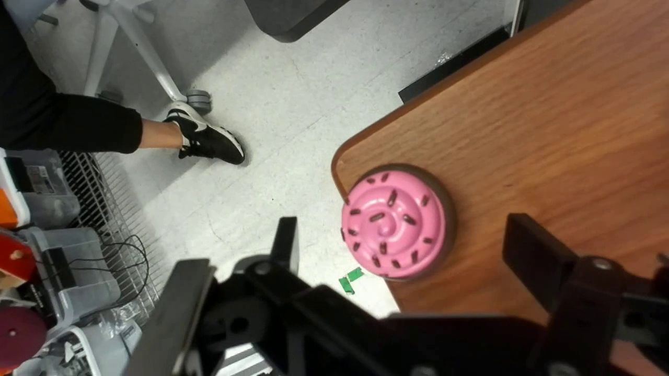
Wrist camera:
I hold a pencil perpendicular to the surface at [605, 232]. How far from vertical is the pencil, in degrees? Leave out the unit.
0
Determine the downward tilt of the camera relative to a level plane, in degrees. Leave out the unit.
68
